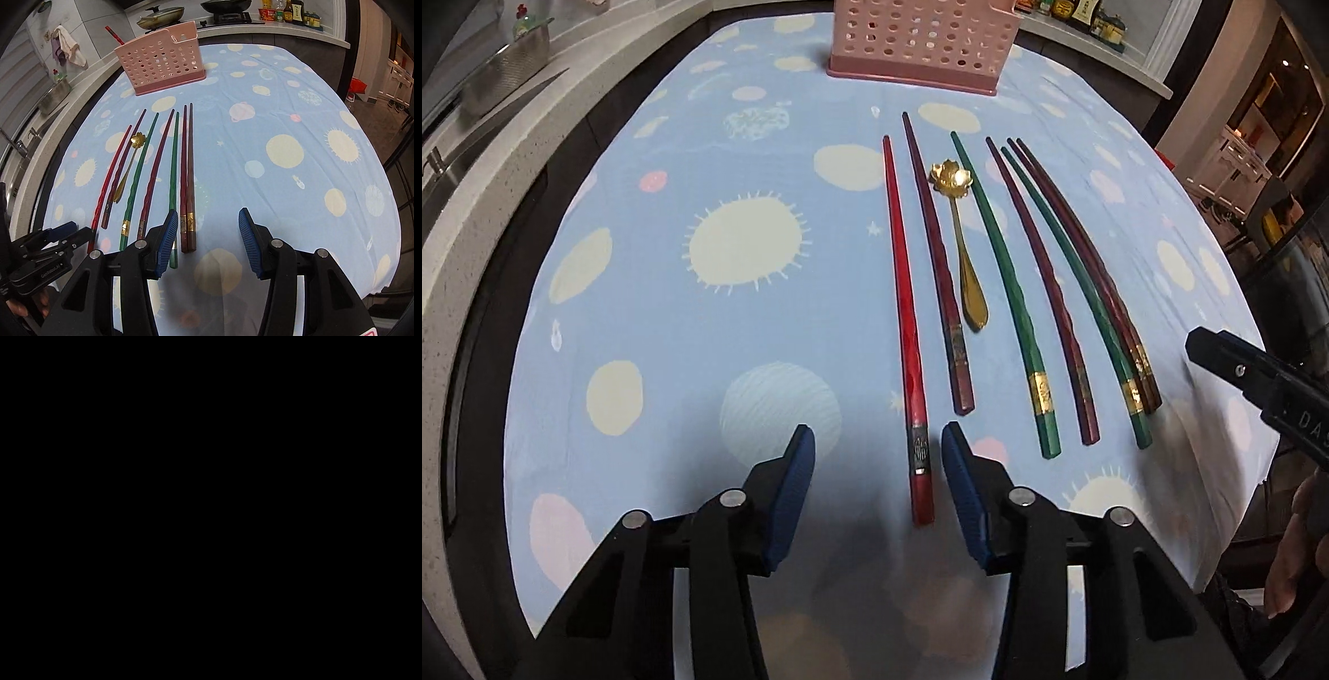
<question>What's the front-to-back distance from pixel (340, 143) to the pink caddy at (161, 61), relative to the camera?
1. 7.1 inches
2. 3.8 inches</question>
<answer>2</answer>
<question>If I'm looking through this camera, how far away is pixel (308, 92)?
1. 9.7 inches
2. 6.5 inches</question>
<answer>1</answer>
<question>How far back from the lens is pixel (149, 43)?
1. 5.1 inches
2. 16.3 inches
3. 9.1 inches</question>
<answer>3</answer>
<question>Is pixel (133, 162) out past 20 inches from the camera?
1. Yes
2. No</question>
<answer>2</answer>
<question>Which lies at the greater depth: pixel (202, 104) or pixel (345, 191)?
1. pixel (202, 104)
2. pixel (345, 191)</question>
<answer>1</answer>
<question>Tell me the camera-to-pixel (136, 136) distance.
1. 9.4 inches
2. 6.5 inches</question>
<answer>1</answer>
